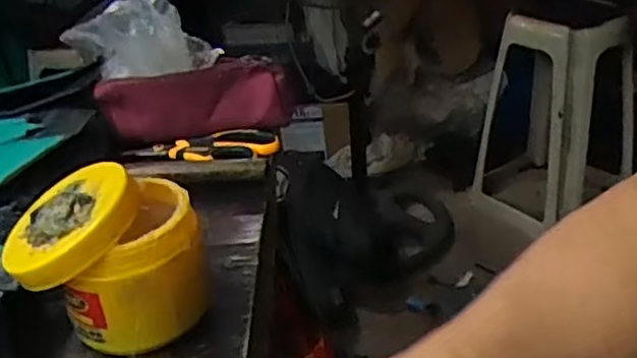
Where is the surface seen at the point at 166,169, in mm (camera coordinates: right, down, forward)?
(-144, -9, 624)

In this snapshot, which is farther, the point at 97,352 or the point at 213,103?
the point at 213,103

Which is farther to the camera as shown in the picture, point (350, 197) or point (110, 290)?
point (350, 197)

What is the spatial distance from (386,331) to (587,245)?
121.5cm

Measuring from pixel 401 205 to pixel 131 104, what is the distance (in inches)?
52.33

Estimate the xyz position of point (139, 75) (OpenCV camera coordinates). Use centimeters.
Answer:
(-18.4, -10.7, 68.0)

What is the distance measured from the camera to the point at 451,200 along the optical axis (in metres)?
1.919

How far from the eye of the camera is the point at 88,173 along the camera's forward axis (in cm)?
43.8

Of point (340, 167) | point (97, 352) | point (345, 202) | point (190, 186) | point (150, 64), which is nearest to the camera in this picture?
point (97, 352)

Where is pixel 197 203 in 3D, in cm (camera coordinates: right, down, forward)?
(-11.1, 2.3, 60.4)

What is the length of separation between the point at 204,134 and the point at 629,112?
138.9cm

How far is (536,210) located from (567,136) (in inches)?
14.40

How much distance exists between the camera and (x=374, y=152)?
82.04 inches

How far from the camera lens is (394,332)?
151.2 centimetres

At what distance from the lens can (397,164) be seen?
82.47 inches

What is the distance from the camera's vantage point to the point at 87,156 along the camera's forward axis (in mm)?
677

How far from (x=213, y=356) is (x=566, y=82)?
125.0cm

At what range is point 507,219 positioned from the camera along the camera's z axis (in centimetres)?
177.5

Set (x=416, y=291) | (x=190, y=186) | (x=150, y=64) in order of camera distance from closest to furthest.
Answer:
(x=190, y=186) < (x=150, y=64) < (x=416, y=291)

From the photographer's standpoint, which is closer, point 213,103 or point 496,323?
point 496,323

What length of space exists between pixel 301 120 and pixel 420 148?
0.394 meters

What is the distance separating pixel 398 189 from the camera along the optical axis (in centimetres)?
202.0

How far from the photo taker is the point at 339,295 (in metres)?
1.463
